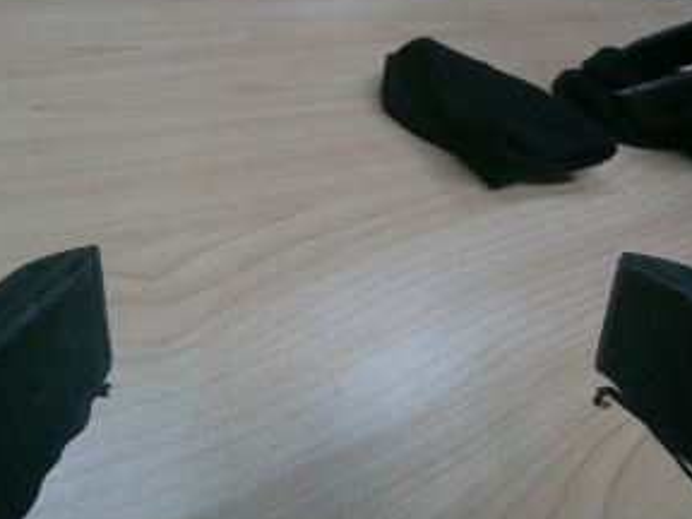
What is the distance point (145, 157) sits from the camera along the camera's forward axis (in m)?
0.204

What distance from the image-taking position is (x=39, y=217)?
0.559ft

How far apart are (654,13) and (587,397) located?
18.62 inches

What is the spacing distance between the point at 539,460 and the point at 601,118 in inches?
8.77

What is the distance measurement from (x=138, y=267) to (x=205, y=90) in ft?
0.399

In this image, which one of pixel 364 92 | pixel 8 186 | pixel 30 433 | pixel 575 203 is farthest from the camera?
pixel 364 92

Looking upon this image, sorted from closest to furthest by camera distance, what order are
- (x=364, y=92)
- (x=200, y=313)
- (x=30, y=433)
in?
(x=30, y=433) → (x=200, y=313) → (x=364, y=92)

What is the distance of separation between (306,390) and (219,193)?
0.089 m

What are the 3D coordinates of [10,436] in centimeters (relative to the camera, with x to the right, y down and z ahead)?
(-4.1, 2.2, 6.1)

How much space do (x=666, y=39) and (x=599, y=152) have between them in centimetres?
13.7

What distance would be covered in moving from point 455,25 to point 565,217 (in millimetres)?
209

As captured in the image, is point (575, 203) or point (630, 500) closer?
point (630, 500)

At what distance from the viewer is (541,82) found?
1.085 ft

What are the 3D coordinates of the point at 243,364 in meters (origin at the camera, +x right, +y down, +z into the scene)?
(-0.029, 0.030, 0.148)

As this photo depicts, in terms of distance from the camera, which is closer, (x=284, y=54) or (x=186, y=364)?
(x=186, y=364)

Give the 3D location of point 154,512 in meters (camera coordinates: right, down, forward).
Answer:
(-0.044, 0.058, 0.116)

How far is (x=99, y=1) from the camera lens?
11.81 inches

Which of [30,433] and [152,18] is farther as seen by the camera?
[152,18]

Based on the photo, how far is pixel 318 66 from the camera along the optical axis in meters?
0.291

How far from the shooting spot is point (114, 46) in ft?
0.865

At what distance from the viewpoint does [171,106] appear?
23.4 centimetres

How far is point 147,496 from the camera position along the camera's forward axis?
11.8cm

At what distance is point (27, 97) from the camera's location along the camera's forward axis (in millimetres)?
217
